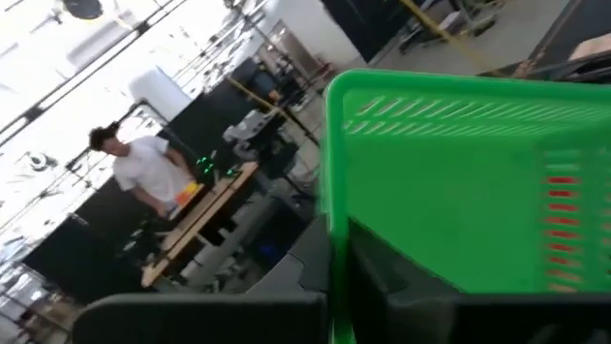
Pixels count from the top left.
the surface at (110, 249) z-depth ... 2.98 meters
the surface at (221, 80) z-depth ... 2.93 meters
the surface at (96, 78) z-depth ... 3.01 meters
